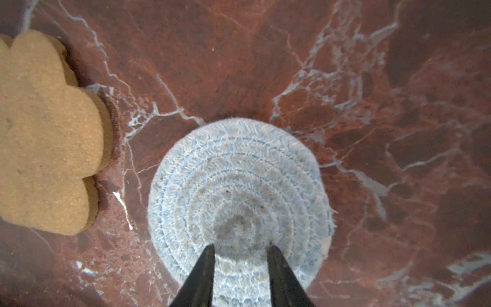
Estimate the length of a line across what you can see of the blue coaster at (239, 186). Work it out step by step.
Actual size ≈ 10.4 cm
Edges: (152, 242), (324, 188)
Size in the image = √((324 − 152)² + (242 − 188)²) = 180 px
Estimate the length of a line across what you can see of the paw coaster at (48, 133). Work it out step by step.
Actual size ≈ 11.8 cm
Edges: (56, 39), (56, 233)
Size in the image = 233 − 39 = 194 px
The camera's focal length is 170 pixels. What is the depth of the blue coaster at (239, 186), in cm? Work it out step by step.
Distance from the camera = focal length × actual size / size in the image = 170 × 10.4 / 180 = 9.8 cm
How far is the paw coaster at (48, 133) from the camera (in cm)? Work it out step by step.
Distance from the camera = focal length × actual size / size in the image = 170 × 11.8 / 194 = 10.3 cm
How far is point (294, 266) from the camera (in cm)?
9.5
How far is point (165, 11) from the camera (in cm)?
9.2
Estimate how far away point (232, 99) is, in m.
0.093
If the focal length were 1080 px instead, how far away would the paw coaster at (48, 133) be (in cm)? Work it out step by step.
Distance from the camera = focal length × actual size / size in the image = 1080 × 11.8 / 194 = 65.7 cm
